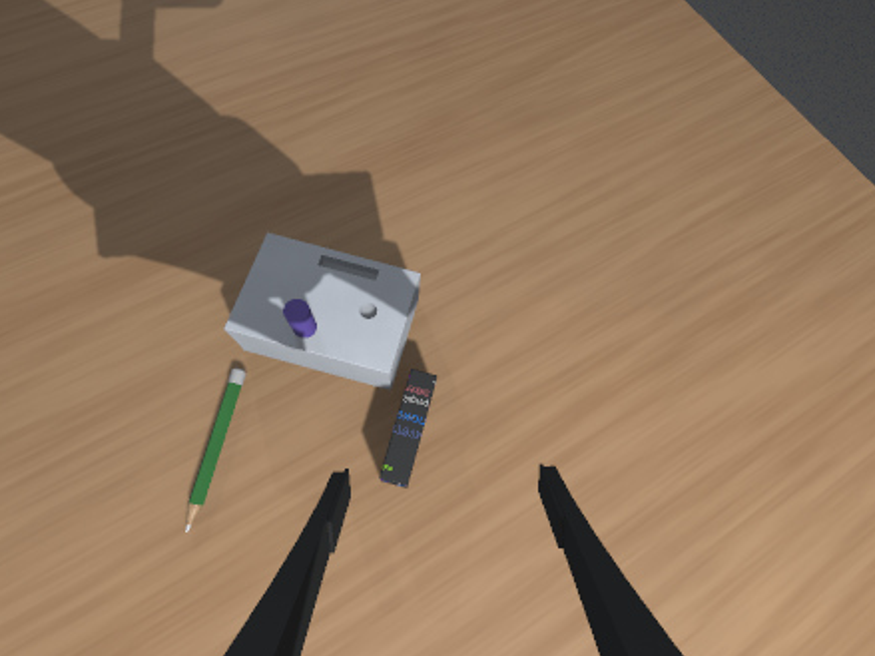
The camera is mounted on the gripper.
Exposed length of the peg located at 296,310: 1 inch
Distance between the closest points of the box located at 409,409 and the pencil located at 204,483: 4 inches
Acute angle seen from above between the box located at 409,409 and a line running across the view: 75 degrees
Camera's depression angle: 68 degrees
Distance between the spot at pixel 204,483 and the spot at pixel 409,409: 5 inches
